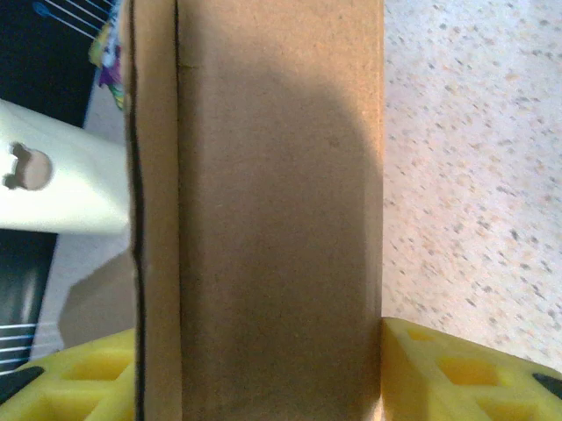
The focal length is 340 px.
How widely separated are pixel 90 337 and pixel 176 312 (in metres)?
0.414

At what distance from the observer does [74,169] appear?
36.9cm

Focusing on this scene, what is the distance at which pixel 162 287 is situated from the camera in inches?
2.45

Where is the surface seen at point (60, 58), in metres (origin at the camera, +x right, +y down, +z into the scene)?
(-0.364, -0.250, 0.557)

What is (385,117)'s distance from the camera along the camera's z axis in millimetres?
246

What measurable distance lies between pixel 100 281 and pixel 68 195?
10.7 cm

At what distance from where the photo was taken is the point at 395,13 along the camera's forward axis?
0.840 feet

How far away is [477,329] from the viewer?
0.191 m

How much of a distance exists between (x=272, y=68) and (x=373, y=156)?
31 millimetres

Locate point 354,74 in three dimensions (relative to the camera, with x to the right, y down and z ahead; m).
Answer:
(0.017, -0.032, 0.080)

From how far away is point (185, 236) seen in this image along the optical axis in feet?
0.232

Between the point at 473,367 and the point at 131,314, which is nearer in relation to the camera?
the point at 473,367

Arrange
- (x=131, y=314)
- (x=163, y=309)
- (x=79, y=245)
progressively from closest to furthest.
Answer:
(x=163, y=309)
(x=131, y=314)
(x=79, y=245)

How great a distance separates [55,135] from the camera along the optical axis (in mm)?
354

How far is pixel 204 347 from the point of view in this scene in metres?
0.072

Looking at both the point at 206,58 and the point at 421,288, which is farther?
the point at 421,288

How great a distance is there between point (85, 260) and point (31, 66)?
0.322 m
